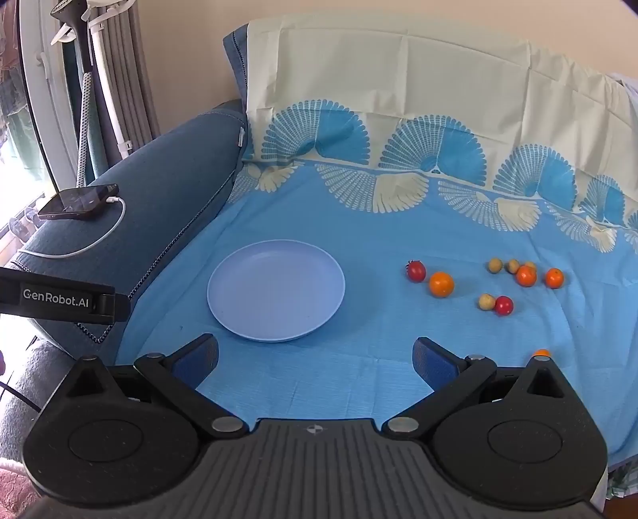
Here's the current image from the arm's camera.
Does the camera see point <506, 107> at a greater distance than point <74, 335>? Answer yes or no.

Yes

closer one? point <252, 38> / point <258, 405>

Point <258, 405>

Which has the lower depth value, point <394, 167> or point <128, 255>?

Point <128, 255>

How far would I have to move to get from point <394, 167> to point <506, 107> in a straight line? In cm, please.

33 cm

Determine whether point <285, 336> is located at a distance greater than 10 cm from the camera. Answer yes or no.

Yes

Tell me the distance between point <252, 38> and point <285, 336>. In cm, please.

70 cm

